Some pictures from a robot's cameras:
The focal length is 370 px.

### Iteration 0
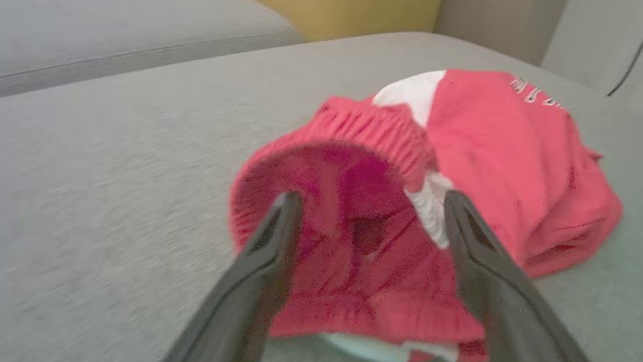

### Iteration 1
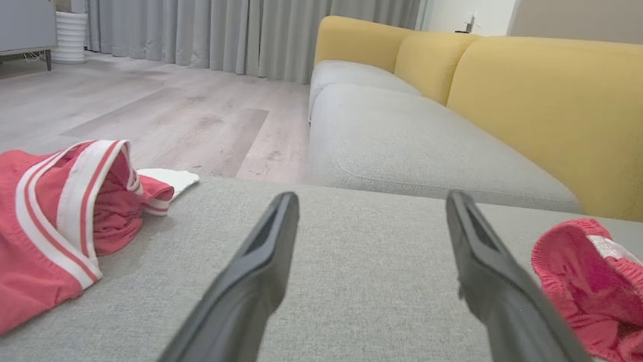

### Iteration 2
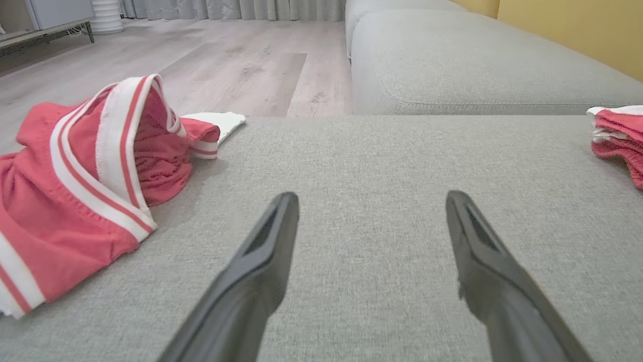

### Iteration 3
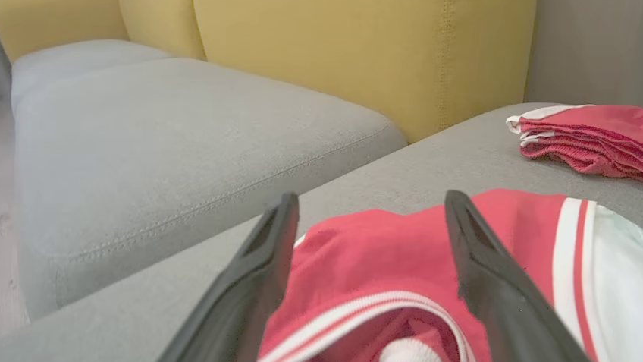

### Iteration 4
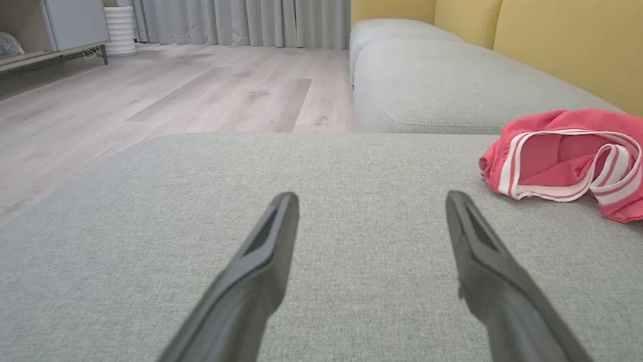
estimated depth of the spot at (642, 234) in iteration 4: 255 mm
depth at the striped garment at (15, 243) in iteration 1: 267 mm
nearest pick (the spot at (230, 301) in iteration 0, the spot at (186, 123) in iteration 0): the spot at (230, 301) in iteration 0
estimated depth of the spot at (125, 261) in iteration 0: 174 mm
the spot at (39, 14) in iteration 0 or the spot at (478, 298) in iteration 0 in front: the spot at (478, 298) in iteration 0
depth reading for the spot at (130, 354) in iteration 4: 210 mm
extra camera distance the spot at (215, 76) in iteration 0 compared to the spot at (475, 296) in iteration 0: 280 mm
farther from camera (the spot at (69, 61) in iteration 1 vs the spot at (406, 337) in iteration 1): the spot at (69, 61) in iteration 1
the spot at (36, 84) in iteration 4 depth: 2315 mm
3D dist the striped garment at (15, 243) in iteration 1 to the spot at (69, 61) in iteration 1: 3356 mm
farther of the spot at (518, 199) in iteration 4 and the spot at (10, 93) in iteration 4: the spot at (10, 93) in iteration 4
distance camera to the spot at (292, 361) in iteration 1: 237 mm
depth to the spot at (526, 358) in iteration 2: 57 mm
